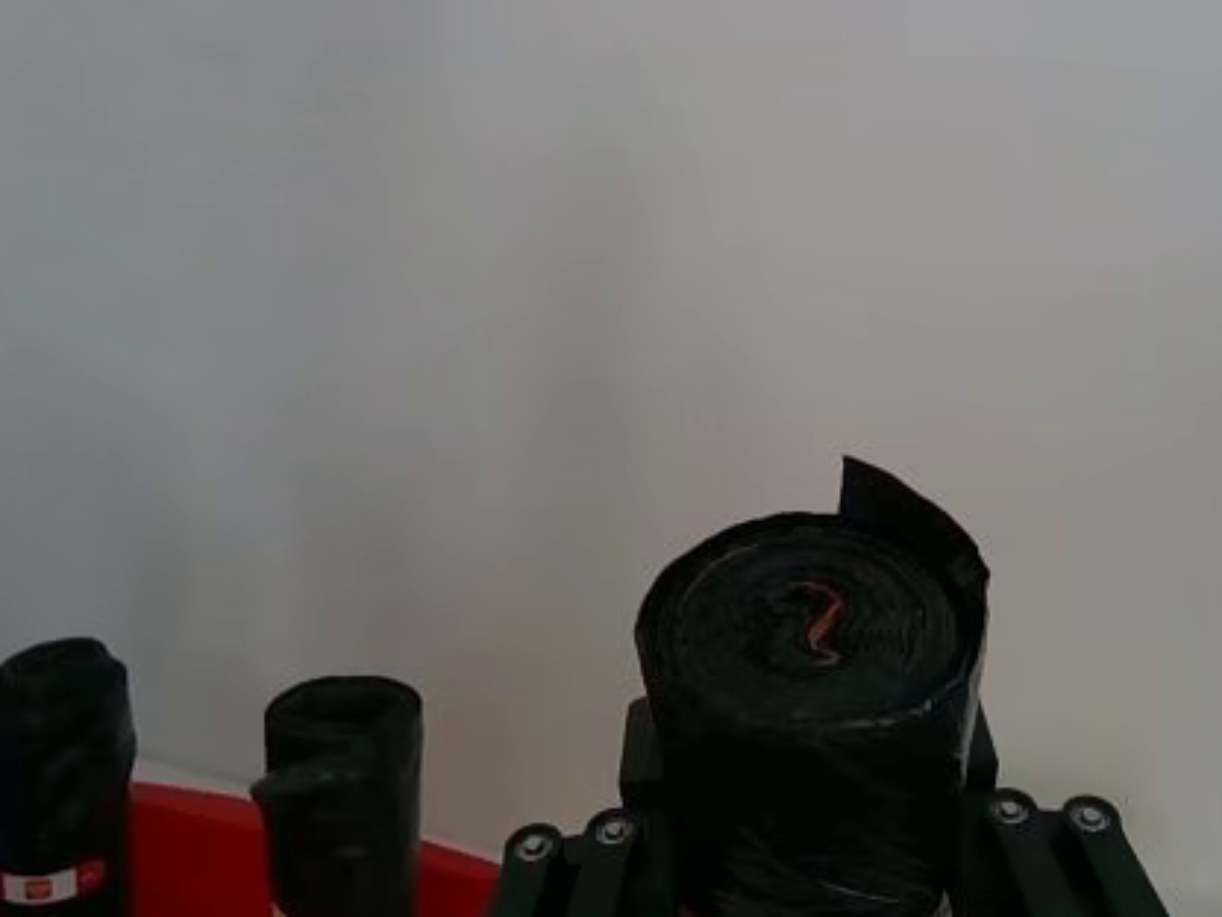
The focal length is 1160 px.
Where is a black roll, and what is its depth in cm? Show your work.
Pixel: (812, 648)
Endpoints: (658, 726), (977, 706)
Size in the image = sqrt((977 - 658)**2 + (726 - 706)**2) = 320 px
Actual size ~ 3.7 cm
Depth = focal length * actual size / size in the image = 1160 * 3.7 / 320 = 13.4 cm
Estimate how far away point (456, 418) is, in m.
0.500
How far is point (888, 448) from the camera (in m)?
0.471
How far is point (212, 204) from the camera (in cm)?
49.4
